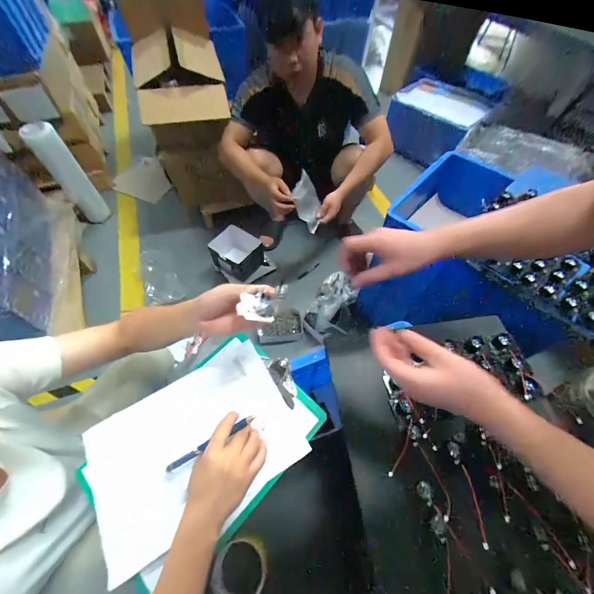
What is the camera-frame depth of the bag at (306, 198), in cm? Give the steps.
Edge pixels: (302, 170), (312, 234)
Actual size across the line of sight ≈ 23.0 cm
Size in pixels = √((312 - 302)² + (234 - 170)²) = 65 px
Focal length ≈ 280 px
Distance = focal length · actual size / size in pixels = 280 · 23.0 / 65 = 99.1 cm
